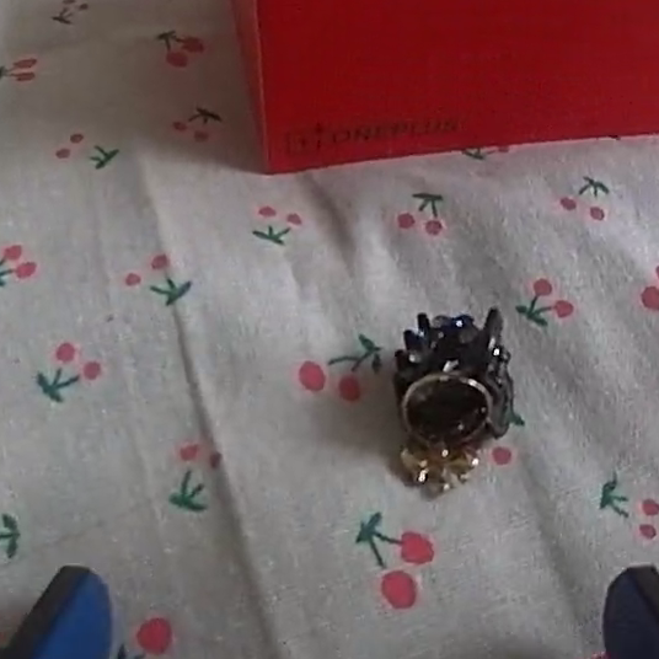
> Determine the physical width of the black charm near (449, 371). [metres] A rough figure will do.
About 0.02 metres
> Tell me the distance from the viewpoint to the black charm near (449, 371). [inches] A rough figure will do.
About 5 inches
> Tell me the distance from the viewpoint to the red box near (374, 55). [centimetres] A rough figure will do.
About 15 centimetres
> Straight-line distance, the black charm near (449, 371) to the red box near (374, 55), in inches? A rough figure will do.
About 3 inches
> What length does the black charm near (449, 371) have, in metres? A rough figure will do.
About 0.03 metres
